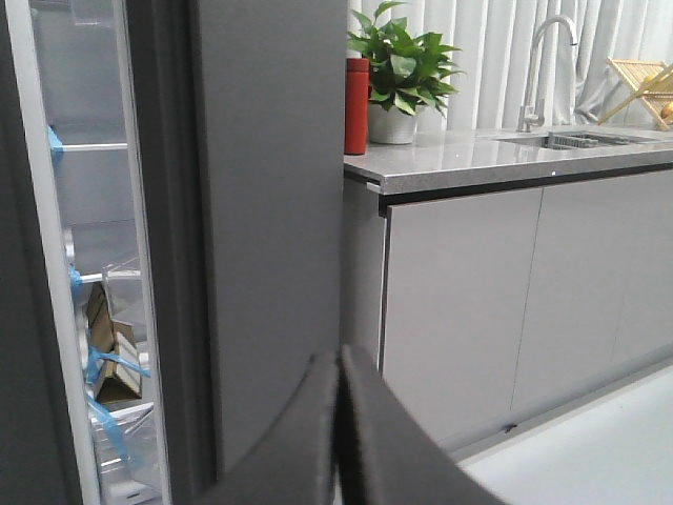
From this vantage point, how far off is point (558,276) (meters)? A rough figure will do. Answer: 1.49
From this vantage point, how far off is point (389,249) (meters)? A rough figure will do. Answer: 1.12
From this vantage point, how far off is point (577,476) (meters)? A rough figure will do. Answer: 1.43
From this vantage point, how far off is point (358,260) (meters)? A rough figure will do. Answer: 1.20
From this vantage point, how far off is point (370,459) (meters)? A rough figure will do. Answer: 0.07
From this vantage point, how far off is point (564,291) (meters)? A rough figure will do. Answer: 1.53
